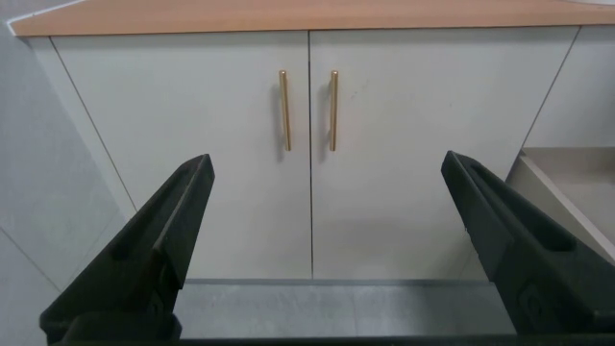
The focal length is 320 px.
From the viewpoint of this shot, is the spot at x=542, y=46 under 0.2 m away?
no
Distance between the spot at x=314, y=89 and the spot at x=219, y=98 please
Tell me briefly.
About 0.158 m apart.
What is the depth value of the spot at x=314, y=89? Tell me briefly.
Around 0.502 m.
